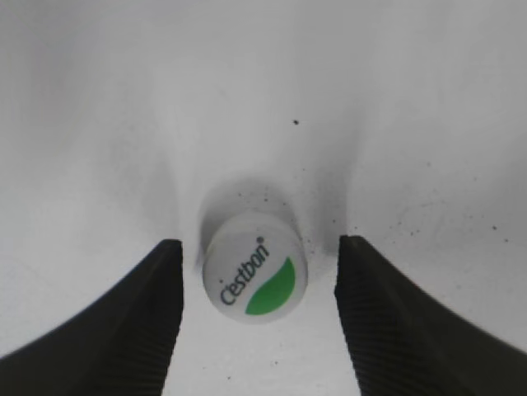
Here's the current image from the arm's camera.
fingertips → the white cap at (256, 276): 9 millimeters
